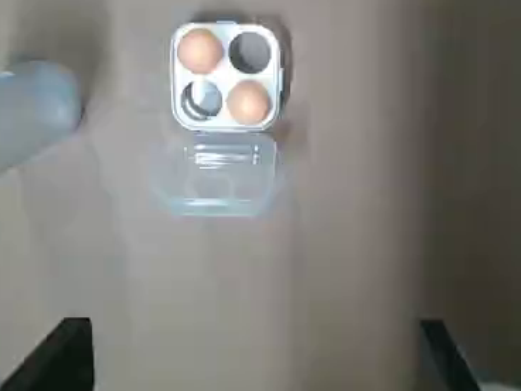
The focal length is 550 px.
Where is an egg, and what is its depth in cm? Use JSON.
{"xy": [200, 51], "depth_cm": 50.0}
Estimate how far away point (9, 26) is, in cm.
54.5
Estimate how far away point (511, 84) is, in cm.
54.6
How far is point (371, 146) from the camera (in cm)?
56.5
